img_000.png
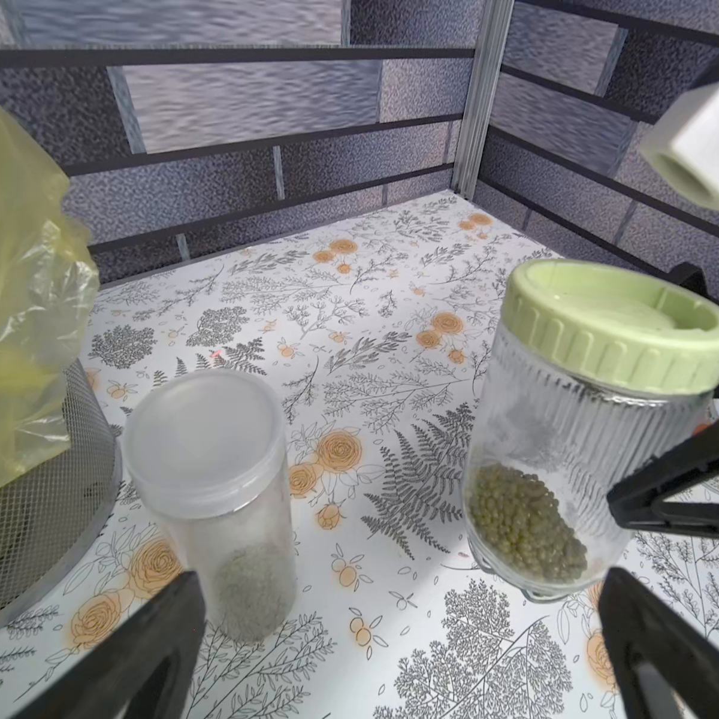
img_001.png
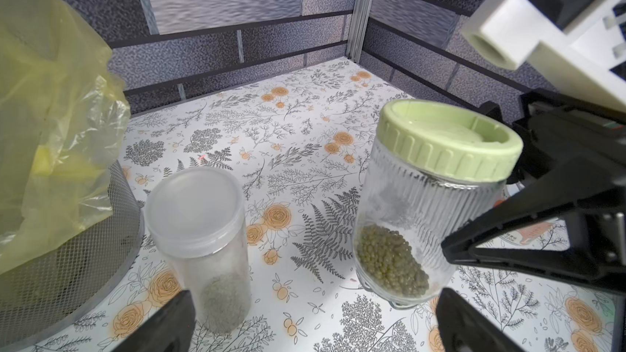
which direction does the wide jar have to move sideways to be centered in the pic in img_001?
right
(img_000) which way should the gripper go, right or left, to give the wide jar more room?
right
